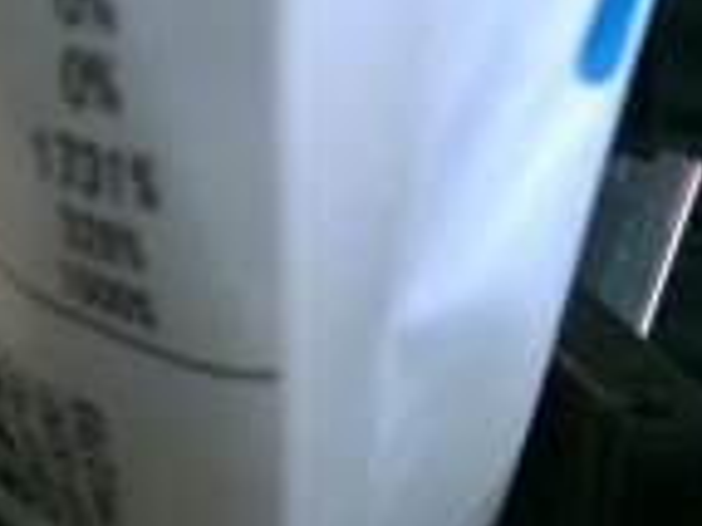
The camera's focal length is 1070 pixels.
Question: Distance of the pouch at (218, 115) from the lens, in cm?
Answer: 4.6 cm

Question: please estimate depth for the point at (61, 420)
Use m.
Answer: 0.061 m

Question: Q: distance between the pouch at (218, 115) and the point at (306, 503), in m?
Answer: 0.026 m

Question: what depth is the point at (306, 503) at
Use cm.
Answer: 6.2 cm

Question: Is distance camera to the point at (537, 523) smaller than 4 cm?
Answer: No

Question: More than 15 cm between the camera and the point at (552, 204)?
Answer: No

